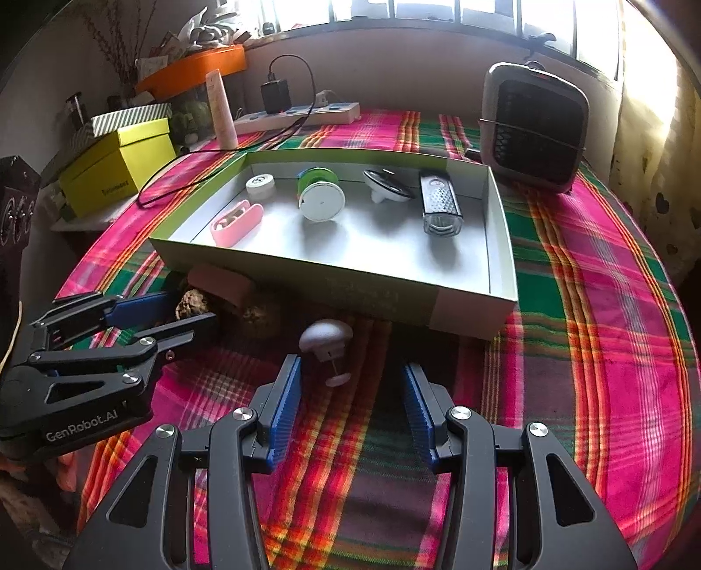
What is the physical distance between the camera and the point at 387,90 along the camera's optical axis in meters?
0.462

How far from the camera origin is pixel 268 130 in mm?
415

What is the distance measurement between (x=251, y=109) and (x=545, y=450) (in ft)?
2.579

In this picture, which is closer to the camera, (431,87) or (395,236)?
(395,236)

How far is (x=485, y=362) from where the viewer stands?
0.122 m

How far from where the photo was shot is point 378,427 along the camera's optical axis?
109 millimetres

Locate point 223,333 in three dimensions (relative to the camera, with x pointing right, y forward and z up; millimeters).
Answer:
(-74, 147, -23)

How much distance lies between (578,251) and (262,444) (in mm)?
254

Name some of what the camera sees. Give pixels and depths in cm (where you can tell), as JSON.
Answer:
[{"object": "green-walled box", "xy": [332, 285], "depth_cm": 13.3}, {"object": "yellow box", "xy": [118, 171]}, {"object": "wrinkled walnut", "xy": [192, 302], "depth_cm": 13.2}, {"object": "grey heater", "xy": [532, 127], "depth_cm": 17.7}, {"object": "white mushroom-shaped knob", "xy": [326, 340], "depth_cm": 11.5}]

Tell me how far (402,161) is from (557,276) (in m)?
0.156

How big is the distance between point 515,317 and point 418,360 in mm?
66

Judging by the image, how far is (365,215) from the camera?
202 mm

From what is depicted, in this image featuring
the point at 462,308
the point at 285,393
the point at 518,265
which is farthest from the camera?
the point at 518,265

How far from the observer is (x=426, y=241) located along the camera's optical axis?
7.01 inches

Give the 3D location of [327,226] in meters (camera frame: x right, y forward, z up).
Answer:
(-0.016, 0.198, 0.051)

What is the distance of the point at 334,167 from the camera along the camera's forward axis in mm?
231

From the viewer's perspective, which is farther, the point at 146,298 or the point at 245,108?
the point at 245,108

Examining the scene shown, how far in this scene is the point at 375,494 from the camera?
0.294ft
